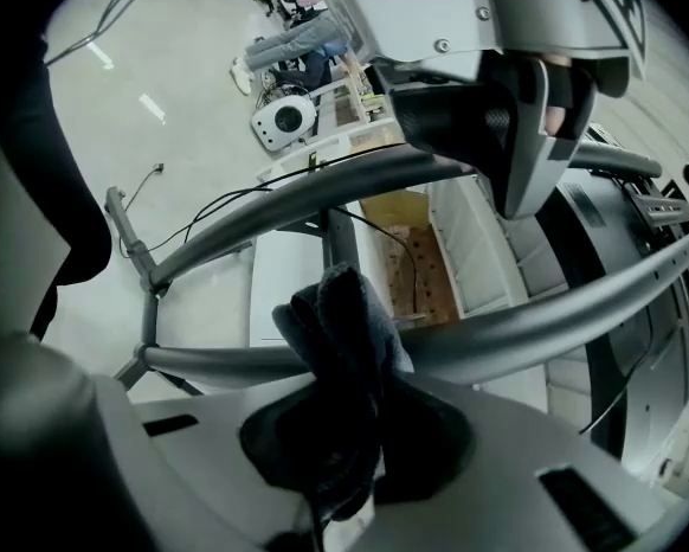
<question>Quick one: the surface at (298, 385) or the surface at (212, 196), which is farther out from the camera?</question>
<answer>The surface at (212, 196).</answer>
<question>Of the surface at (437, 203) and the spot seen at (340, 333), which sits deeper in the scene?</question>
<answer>The surface at (437, 203).</answer>
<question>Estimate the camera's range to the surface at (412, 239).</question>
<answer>122.9 centimeters.</answer>
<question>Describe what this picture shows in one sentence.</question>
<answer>A gripper holds a dark, fuzzy piece of fabric near grey metal bars, with another gripper at the upper right and a pale floor, cables and white bins beyond.</answer>
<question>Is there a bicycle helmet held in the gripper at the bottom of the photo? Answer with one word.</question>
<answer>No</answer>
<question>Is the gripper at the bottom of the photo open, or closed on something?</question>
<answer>It is closed on a dark, fuzzy piece of fabric.</answer>
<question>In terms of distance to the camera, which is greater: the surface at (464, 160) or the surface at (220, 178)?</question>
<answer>The surface at (220, 178).</answer>
